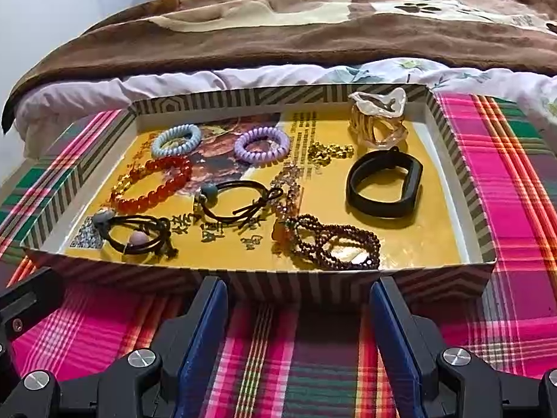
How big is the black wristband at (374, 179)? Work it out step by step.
Real size ≈ 5.4 cm
Edges: (348, 174), (418, 188)
Apparent size = √((418 - 348)² + (188 - 174)²) = 71 px
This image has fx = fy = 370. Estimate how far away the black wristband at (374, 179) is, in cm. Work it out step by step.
Distance = focal length × real size / apparent size = 370 × 5.4 / 71 = 28.1 cm
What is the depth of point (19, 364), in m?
0.181
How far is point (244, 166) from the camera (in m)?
0.319
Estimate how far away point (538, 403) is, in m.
0.061
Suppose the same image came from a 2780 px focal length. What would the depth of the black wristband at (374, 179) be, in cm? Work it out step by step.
Distance = focal length × real size / apparent size = 2780 × 5.4 / 71 = 211.4 cm
